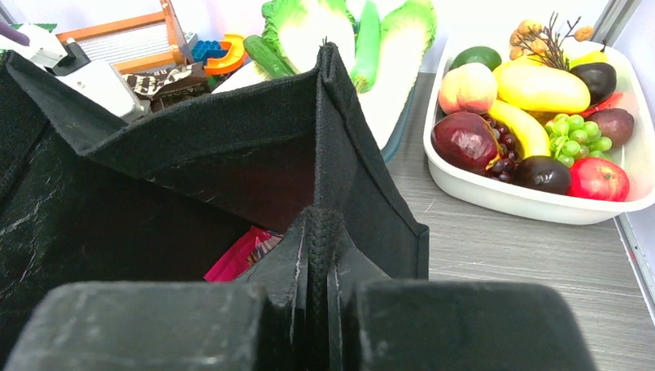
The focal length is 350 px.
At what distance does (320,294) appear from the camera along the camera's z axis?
90mm

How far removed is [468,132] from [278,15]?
0.289 metres

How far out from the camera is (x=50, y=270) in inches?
8.96

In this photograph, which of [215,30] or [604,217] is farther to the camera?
[215,30]

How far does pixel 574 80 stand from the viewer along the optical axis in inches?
18.29

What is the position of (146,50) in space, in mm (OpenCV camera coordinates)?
(-274, -205, 528)

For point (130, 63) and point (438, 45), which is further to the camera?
point (438, 45)

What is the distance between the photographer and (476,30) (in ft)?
2.063

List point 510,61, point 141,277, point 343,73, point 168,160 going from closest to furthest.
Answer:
point 343,73, point 168,160, point 141,277, point 510,61

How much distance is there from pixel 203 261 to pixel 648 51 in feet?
2.183

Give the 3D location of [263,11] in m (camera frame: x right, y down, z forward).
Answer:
(-0.092, -0.249, 0.502)

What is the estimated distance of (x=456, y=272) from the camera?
0.429 m

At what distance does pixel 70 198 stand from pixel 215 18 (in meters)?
0.592

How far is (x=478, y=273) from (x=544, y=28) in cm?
43.8

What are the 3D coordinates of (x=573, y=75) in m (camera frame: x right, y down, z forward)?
(0.333, -0.149, 0.472)

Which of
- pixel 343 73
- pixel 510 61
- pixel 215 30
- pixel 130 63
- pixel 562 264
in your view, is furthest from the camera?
pixel 215 30

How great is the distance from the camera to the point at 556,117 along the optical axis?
465 mm

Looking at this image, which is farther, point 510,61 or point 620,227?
point 510,61

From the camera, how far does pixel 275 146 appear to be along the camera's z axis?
148 millimetres

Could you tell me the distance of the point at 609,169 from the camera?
1.365 feet

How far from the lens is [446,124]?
449 mm

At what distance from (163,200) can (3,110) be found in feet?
0.405

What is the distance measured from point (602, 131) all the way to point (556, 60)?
0.153 meters
